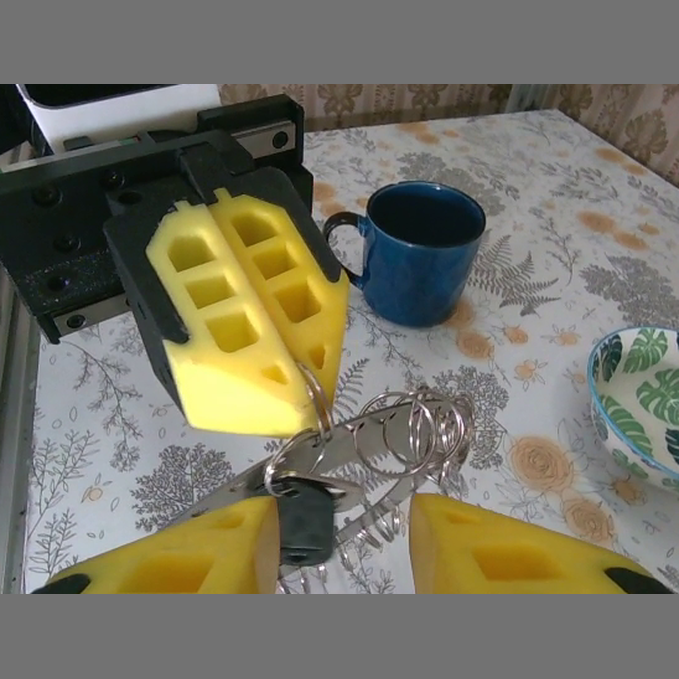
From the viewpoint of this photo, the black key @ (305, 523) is 12.0 centimetres away.
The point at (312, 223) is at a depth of 13.3 centimetres.
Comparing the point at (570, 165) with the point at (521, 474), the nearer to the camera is the point at (521, 474).
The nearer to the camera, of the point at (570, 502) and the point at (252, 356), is the point at (252, 356).
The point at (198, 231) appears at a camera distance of 12.2 centimetres.
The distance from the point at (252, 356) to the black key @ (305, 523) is 4.4 centimetres.
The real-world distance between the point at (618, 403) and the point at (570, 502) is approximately 8.6 centimetres.
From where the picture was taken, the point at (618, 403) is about 33.8 centimetres away.
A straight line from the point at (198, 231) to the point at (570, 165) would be 62.0 centimetres long.
